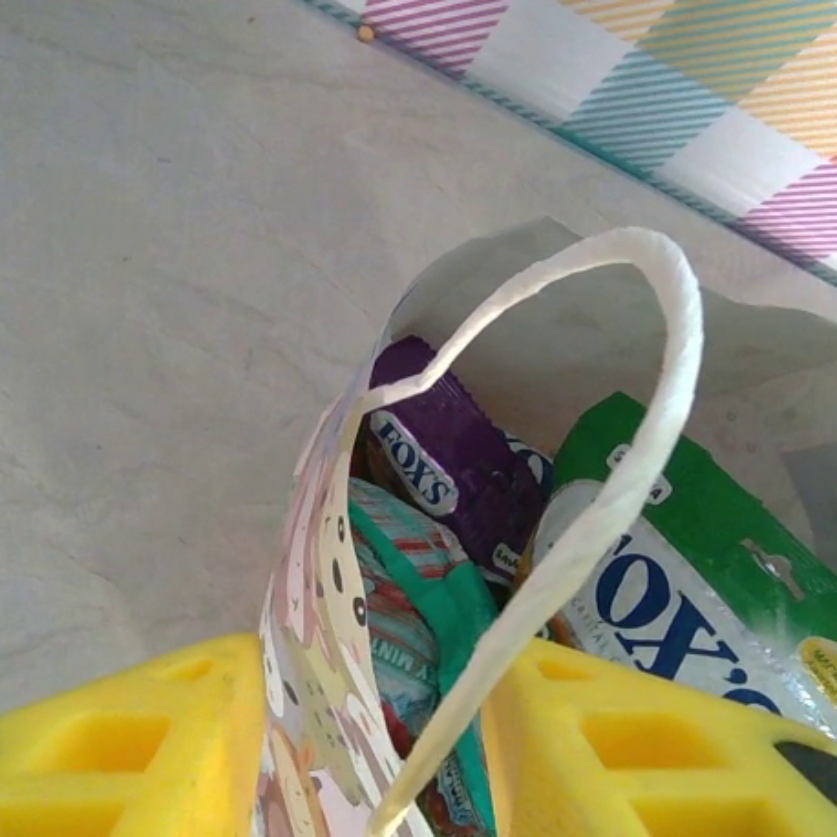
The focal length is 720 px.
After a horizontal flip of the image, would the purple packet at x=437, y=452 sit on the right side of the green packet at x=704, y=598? Yes
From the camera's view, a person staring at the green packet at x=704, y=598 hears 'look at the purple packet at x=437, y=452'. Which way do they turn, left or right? Left
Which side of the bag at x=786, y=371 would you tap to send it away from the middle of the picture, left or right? Left
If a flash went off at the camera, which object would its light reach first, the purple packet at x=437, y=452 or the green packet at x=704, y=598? The green packet
